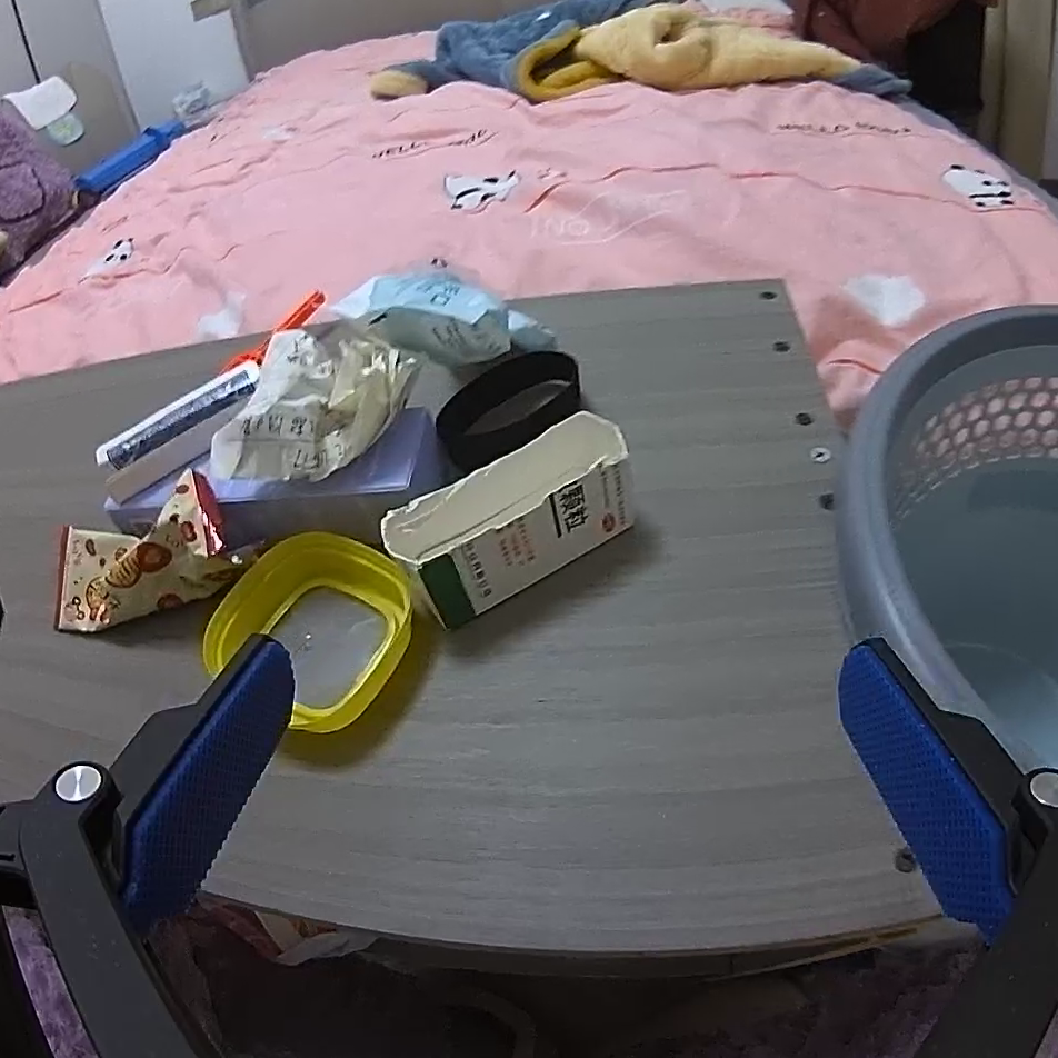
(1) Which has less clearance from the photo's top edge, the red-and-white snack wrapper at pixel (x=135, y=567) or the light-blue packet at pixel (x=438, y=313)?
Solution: The light-blue packet.
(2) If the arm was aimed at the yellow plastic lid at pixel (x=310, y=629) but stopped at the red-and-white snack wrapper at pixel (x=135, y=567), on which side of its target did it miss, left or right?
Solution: Left.
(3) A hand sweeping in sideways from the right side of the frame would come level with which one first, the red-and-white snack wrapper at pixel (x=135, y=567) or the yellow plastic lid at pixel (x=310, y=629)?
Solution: The yellow plastic lid.
